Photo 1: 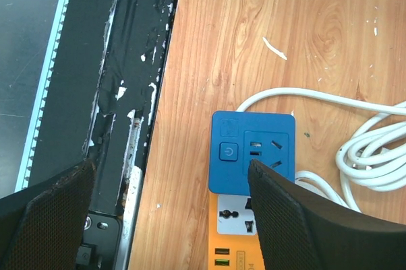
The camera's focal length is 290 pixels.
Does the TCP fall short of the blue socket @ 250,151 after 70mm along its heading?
nope

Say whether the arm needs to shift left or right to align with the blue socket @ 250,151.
right

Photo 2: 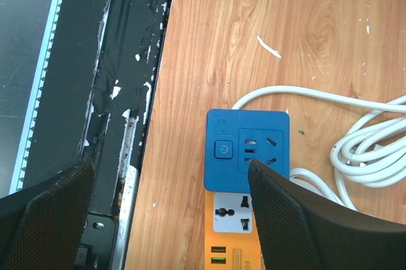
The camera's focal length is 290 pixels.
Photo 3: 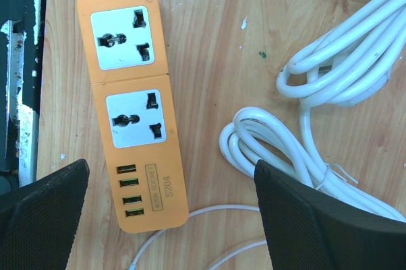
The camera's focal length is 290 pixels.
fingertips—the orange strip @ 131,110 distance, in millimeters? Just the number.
52

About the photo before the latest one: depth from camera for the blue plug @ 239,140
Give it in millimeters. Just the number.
204

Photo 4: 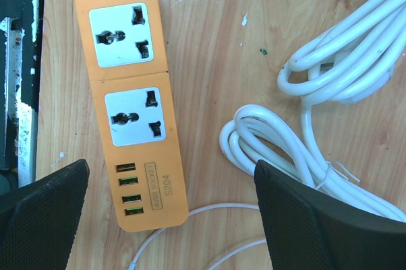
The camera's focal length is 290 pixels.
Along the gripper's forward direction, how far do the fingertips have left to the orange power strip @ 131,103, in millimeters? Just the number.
46

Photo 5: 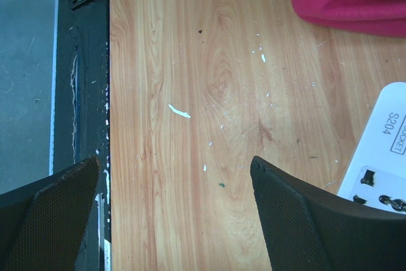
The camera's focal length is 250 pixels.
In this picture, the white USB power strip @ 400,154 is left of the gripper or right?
right

